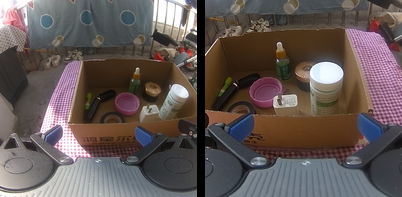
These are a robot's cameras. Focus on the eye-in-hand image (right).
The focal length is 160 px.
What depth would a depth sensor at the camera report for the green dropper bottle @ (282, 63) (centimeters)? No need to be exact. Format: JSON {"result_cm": 34}
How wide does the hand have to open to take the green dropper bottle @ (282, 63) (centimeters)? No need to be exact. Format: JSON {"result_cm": 3}
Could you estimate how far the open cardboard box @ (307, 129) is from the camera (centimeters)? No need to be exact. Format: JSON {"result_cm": 20}
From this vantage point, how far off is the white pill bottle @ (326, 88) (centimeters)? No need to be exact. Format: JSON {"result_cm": 23}
